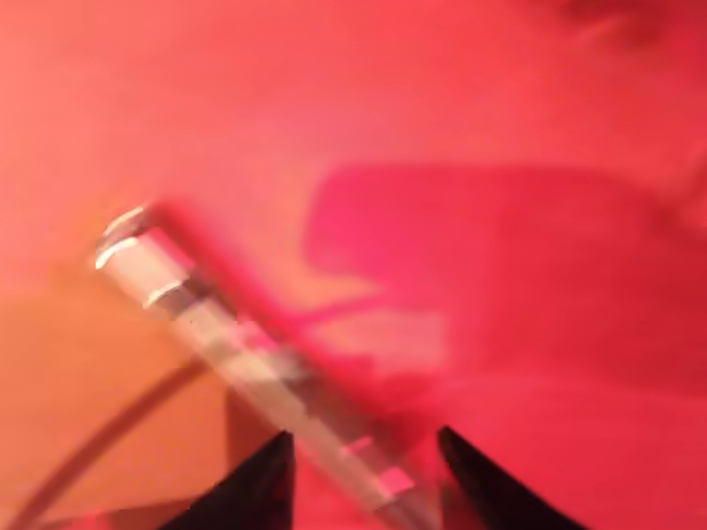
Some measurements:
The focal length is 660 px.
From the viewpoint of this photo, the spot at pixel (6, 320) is 14 centimeters away.
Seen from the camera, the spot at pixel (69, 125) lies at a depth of 14 centimeters.
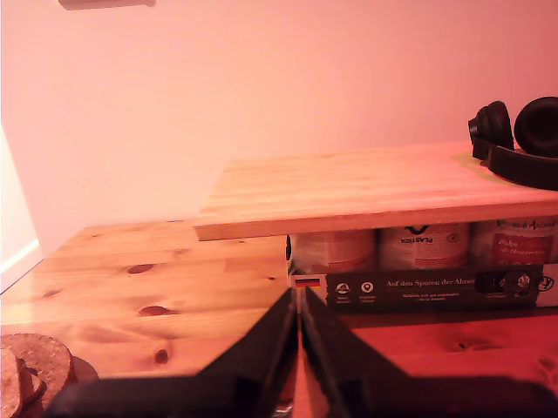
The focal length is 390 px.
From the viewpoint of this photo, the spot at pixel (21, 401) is 31 centimeters away.
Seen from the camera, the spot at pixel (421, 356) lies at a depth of 36 centimeters.
